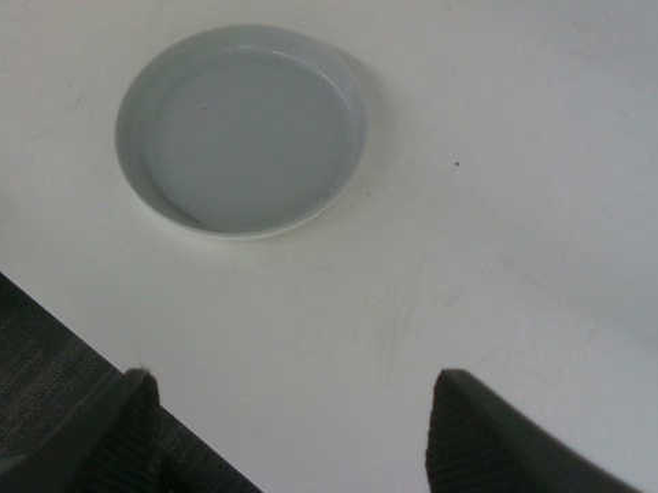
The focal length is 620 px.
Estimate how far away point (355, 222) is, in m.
0.428
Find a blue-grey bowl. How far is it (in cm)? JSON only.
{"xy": [241, 130], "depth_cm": 46.4}
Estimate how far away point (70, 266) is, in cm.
43.5
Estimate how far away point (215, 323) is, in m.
0.405
